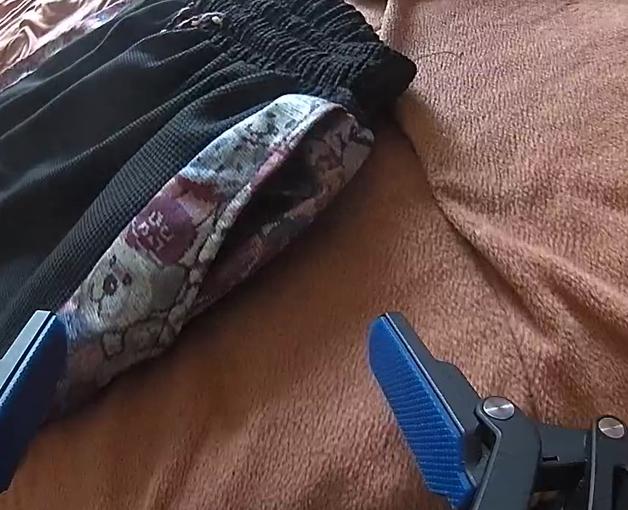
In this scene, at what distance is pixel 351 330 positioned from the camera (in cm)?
19.6

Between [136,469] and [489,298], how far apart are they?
17.5 centimetres

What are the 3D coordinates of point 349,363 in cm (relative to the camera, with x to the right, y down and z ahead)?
(1.6, 4.6, 18.9)

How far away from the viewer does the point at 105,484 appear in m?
0.182

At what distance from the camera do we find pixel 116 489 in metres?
0.180

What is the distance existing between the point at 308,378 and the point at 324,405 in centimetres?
1.5

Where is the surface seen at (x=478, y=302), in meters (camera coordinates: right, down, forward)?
(0.072, 0.022, 0.186)

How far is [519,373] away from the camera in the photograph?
0.536 ft

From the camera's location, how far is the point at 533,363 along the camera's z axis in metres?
0.162

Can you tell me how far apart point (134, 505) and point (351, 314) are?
0.135 metres

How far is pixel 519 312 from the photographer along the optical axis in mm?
176

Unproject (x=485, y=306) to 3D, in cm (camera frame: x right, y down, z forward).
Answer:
(7.5, 2.3, 18.4)

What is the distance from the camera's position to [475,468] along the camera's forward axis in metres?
0.076

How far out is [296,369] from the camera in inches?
7.61

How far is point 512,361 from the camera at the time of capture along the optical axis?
0.167 meters
